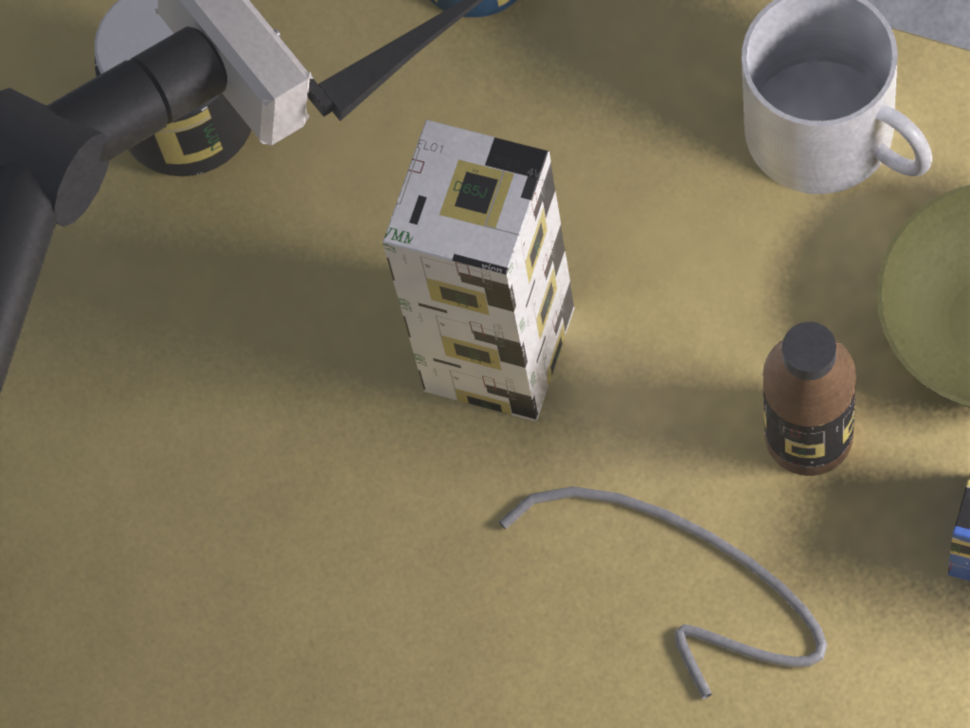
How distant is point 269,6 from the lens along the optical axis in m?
2.196

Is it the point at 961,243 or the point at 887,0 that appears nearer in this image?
the point at 961,243

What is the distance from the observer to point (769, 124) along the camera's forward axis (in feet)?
6.733

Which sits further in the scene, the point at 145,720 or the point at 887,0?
the point at 887,0

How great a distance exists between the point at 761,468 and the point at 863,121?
0.212 meters

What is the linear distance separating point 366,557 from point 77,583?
17.3 centimetres

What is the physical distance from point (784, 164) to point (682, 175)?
0.232ft

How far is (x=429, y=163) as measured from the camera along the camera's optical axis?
6.223 ft

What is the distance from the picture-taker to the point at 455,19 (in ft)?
6.245

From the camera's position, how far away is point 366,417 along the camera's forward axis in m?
2.087

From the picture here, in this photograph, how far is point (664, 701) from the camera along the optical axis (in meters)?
2.006

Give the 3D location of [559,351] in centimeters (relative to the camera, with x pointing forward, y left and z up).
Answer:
(208.9, -4.5, 0.8)

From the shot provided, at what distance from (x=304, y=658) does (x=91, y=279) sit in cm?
28.1

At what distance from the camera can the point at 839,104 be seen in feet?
6.995

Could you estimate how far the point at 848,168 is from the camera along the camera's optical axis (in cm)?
208.8

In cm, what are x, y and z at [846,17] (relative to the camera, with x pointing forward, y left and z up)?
(208.2, -21.6, 20.7)

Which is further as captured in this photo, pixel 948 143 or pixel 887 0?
pixel 887 0
